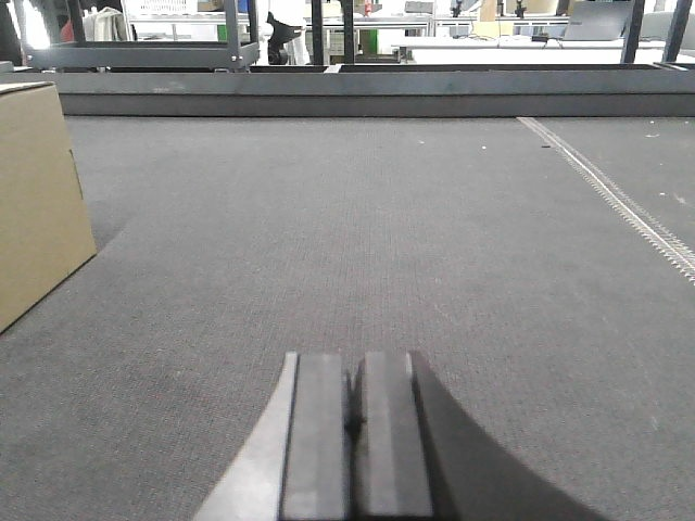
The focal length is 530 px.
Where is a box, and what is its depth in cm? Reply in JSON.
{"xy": [36, 194], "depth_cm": 41.9}
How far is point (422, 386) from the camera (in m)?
0.100
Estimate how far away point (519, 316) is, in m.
0.391
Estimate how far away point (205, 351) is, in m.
0.353
